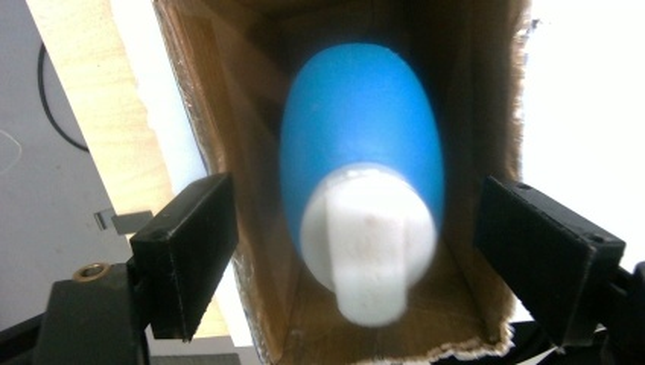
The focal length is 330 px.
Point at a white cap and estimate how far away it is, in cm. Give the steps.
Pixel: (361, 190)
Endpoints: (325, 179), (407, 291)
Size in pixels = sqrt((407 - 325)^2 + (291 - 179)^2) = 139 px
Physical size: about 3.1 cm
Distance = focal length * physical size / size in pixels = 330 * 3.1 / 139 = 7.4 cm
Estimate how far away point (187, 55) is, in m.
0.100
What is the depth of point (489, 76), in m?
0.104
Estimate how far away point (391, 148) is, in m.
0.089
